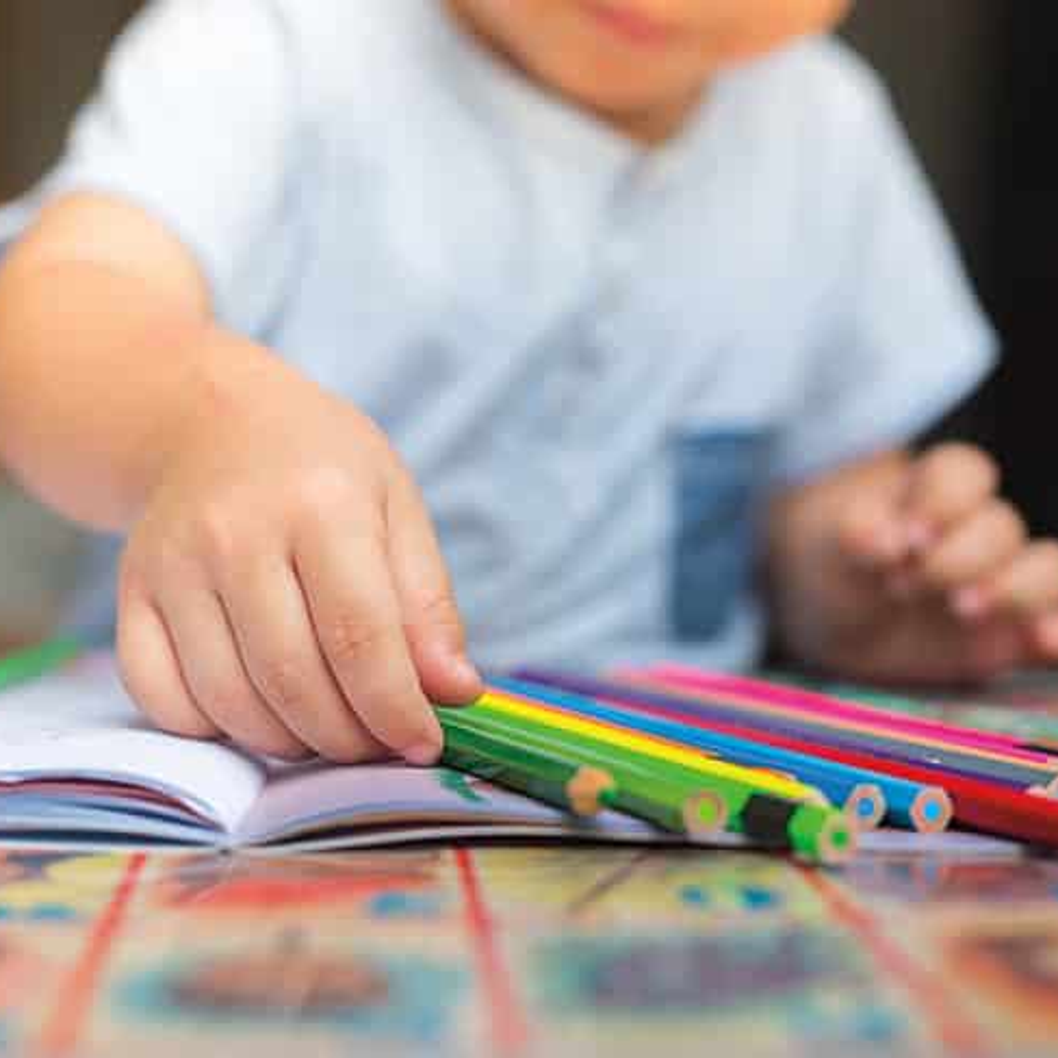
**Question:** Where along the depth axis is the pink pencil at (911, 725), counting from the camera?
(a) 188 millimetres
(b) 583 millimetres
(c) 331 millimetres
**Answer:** b

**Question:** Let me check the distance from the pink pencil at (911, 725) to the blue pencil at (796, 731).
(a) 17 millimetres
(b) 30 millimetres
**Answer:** b

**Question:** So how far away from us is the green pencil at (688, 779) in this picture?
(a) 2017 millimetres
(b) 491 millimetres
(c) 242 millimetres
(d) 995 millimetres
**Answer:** b

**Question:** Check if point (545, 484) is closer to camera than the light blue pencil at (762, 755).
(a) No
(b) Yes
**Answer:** a

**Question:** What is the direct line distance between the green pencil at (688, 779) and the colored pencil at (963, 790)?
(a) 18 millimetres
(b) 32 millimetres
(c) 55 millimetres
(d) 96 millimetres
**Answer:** c

